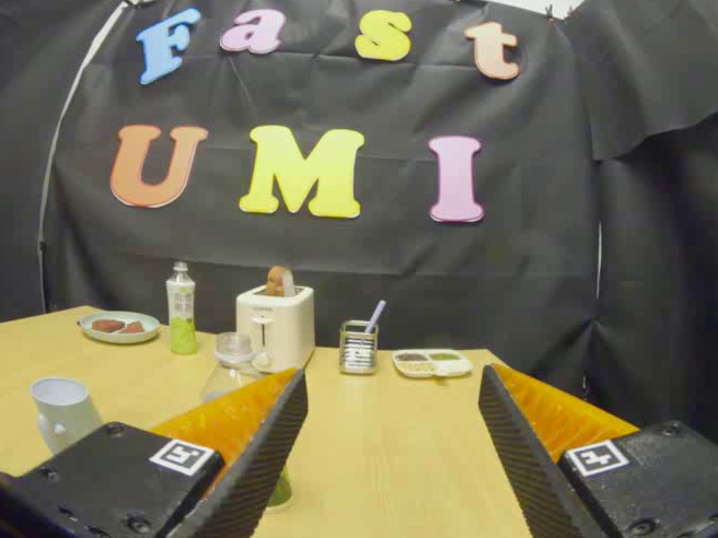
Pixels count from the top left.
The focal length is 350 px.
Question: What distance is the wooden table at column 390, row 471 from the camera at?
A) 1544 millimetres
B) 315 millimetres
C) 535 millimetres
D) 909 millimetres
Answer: B

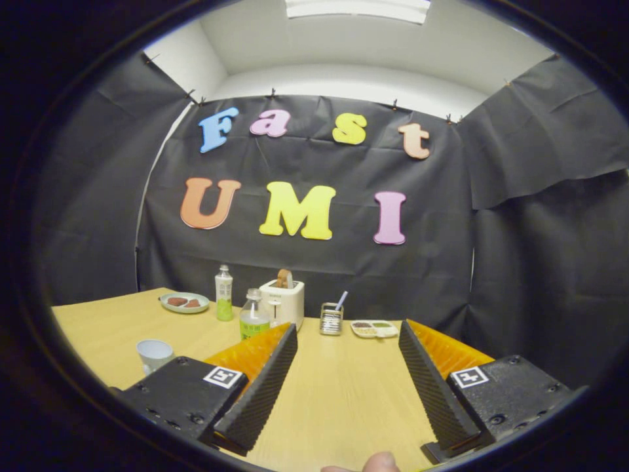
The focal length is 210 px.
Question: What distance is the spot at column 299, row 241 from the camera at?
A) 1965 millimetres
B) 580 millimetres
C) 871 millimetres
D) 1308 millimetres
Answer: C

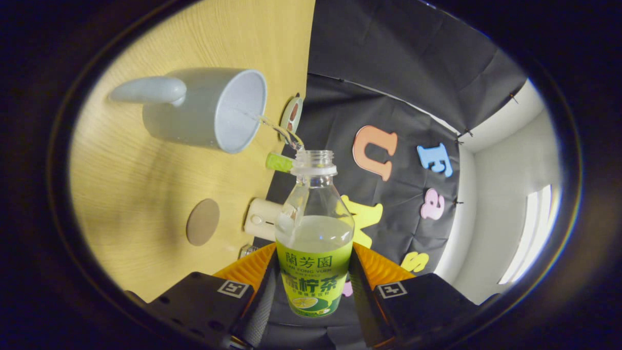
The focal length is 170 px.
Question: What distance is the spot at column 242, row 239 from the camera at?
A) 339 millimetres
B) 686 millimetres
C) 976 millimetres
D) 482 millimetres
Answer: D

